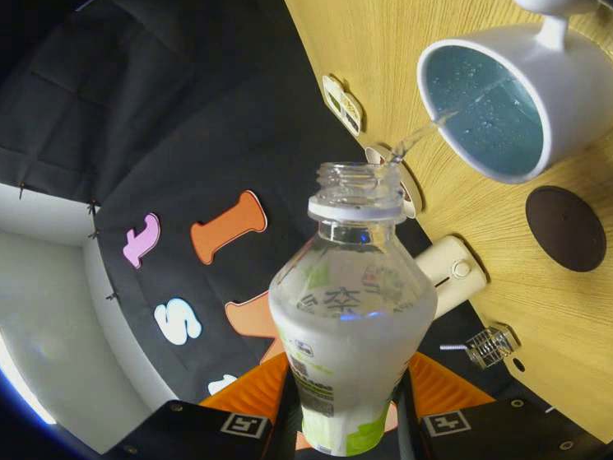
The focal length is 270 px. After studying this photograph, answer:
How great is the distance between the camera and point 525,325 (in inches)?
12.82

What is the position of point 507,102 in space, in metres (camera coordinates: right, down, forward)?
(0.118, -0.093, 0.113)

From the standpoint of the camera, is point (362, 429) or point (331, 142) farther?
point (331, 142)

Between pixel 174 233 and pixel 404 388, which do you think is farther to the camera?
pixel 174 233

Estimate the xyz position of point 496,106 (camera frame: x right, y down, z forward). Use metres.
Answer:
(0.110, -0.088, 0.116)

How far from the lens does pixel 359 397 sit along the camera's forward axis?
0.086 metres

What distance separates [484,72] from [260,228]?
813mm

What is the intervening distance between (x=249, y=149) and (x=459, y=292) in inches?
33.92

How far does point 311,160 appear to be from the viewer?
33.53 inches

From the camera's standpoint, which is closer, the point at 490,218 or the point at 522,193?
the point at 522,193

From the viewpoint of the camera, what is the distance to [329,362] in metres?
0.079

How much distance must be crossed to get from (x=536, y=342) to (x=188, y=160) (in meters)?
1.312

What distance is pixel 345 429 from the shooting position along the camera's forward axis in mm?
100

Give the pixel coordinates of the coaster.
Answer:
[564, 228]

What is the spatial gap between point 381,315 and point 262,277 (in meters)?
0.790

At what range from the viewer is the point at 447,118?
0.416 feet

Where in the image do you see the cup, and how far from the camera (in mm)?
(522,107), 107 mm

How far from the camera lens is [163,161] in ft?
3.661

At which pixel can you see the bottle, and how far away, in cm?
[349,318], 7.5 cm

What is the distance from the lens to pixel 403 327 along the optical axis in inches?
2.95
